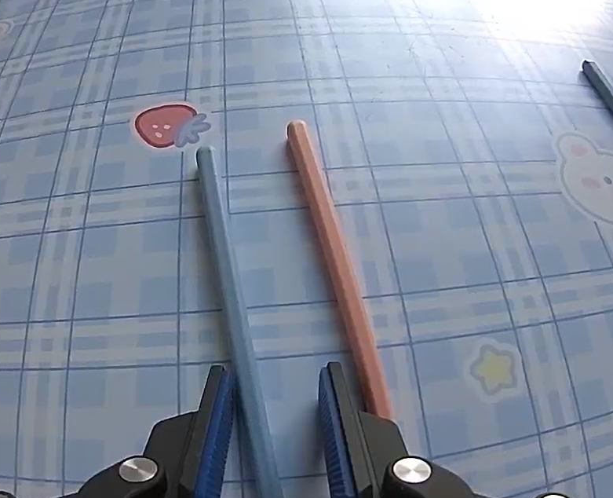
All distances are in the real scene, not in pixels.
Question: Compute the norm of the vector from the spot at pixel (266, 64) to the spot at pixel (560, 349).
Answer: Best guess: 16.1 cm.

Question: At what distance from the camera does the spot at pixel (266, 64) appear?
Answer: Around 19.9 cm.

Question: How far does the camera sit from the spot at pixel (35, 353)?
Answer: About 12.9 cm.

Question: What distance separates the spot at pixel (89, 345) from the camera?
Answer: Somewhere near 13.2 cm.

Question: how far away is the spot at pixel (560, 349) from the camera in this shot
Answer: It's 13.6 cm away.

